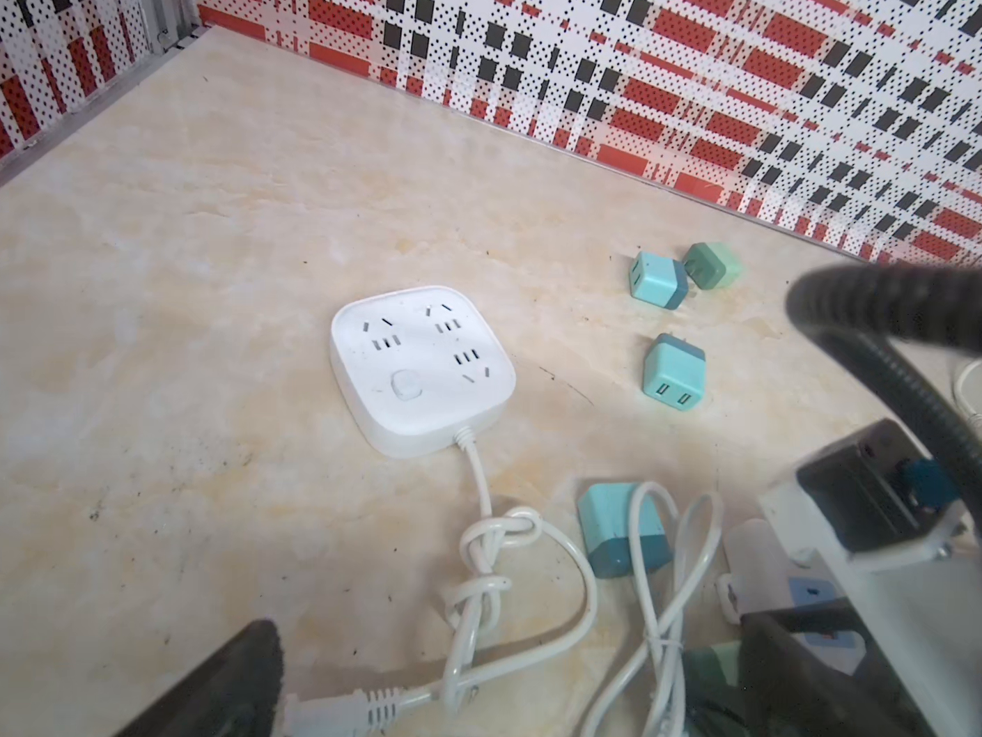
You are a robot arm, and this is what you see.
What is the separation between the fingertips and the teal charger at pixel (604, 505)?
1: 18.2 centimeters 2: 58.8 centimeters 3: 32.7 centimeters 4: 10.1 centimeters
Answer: 1
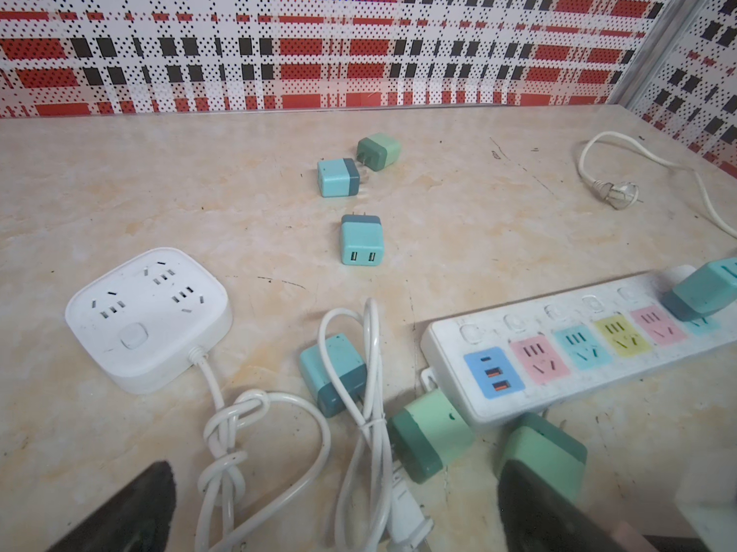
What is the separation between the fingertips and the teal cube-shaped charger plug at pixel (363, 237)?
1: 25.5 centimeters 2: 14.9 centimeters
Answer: 1
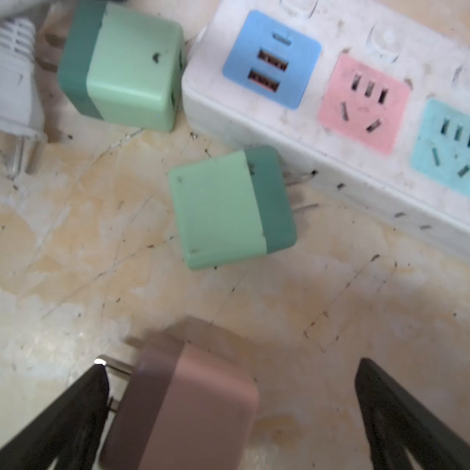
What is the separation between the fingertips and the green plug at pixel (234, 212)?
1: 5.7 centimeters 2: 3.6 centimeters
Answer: 1
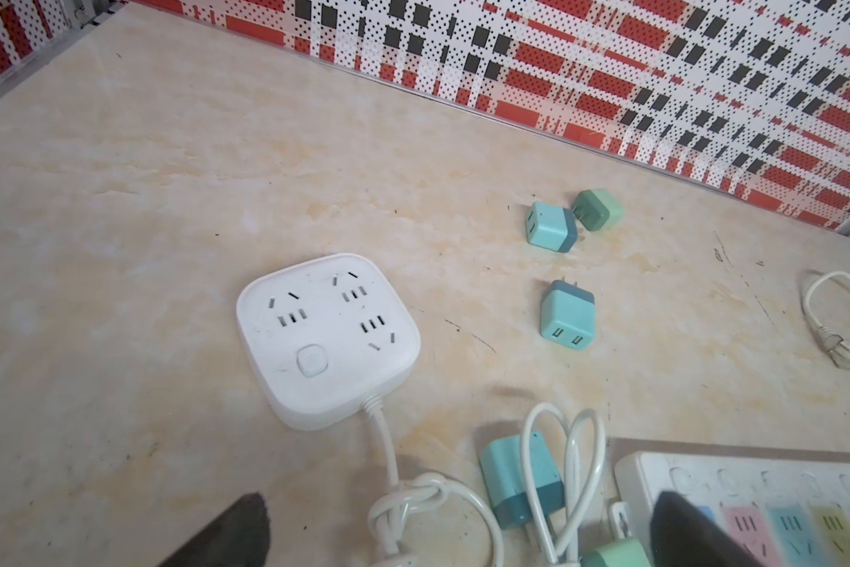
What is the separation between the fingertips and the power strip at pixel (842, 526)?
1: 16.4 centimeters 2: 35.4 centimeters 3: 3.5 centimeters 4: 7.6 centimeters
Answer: 2
